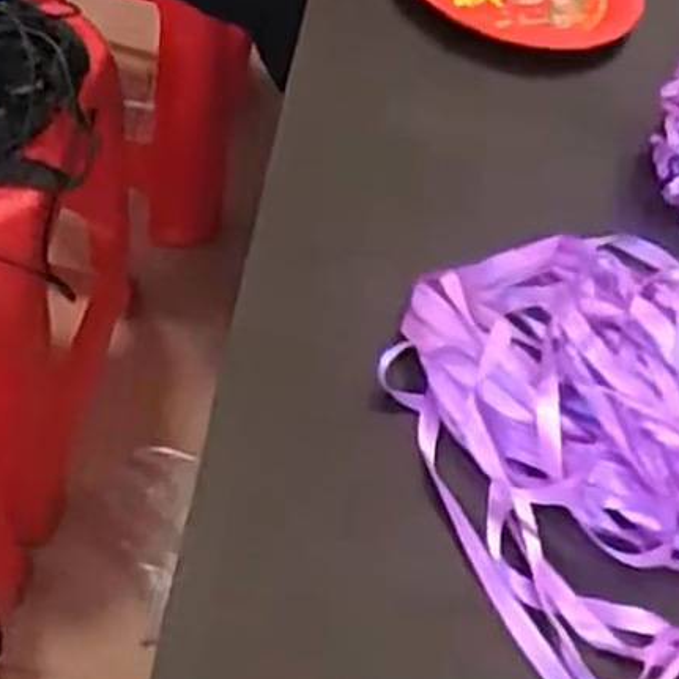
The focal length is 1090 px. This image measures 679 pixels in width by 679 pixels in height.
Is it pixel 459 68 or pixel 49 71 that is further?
pixel 49 71

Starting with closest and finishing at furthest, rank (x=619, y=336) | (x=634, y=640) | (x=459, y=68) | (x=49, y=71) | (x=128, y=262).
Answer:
(x=634, y=640), (x=619, y=336), (x=459, y=68), (x=49, y=71), (x=128, y=262)

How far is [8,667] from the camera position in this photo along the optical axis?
1.126m

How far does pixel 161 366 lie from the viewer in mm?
1364

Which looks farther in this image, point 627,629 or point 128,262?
point 128,262

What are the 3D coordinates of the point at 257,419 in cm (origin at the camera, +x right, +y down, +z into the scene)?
(-3.9, 3.8, 52.2)

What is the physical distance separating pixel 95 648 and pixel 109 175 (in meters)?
0.585

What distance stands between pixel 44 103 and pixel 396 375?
56.5cm

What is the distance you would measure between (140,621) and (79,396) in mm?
262

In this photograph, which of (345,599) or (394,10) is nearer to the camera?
(345,599)

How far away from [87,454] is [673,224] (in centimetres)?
78.3

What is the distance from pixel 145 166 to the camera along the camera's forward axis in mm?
1535

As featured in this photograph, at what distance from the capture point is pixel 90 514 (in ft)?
3.977

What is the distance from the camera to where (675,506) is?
0.489 metres

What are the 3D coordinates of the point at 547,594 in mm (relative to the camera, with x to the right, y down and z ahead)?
(87, 107, 476)

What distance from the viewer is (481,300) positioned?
56.5cm

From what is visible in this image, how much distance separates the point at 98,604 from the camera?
1211mm

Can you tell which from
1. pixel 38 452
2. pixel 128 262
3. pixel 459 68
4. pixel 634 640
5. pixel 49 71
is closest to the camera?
pixel 634 640

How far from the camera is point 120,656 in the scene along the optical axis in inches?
47.58

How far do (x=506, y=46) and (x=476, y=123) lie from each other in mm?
66

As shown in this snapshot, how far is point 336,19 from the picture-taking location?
69.3cm

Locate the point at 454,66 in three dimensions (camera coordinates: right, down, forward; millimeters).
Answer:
(71, -170, 683)

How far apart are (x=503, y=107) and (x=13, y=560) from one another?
0.738 metres
